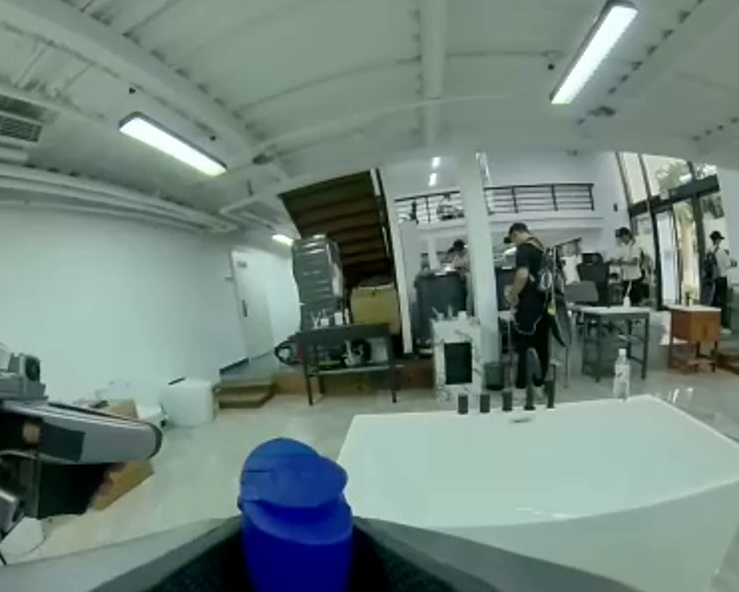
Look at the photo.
pixel [204, 313] depth estimate (meters):
3.9
pixel [473, 252] depth estimate (meters):
3.5
pixel [371, 329] depth estimate (meters):
3.2
